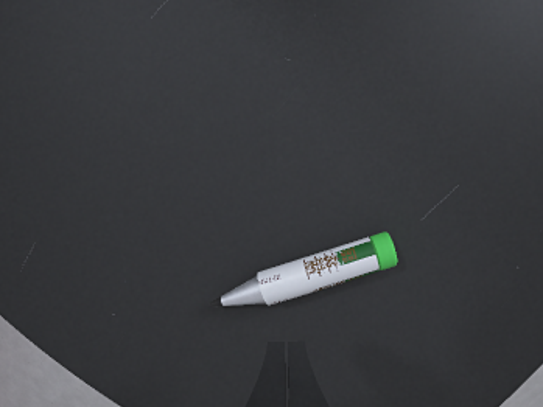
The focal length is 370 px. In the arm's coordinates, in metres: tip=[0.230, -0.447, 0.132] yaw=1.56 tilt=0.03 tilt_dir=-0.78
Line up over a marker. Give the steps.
Marker: at (315, 272)
Where the gripper would land: (288, 293)
Gap right in the image ≈ 0.012 m
Gap up in the image ≈ 0.010 m
Image right, in the arm's axes = (cos(yaw), sin(yaw)) = (cos(1.56), sin(1.56)) = (0.011, 1.000)
Image up, in the arm's axes = (-sin(yaw), cos(yaw)) = (-1.000, 0.011)
Move = gap right × image right + gap up × image up = 0.012 × (0.011, 1.000) + 0.010 × (-1.000, 0.011) = (-0.010, 0.012) m
Target = tip + move = (0.230, -0.447) + (-0.010, 0.012) = (0.220, -0.435) m
Distance to move = √((-0.010)² + 0.012²) = 0.016 m
Already lined up (within 0.02 m)? 0.016 < 0.02, so yes
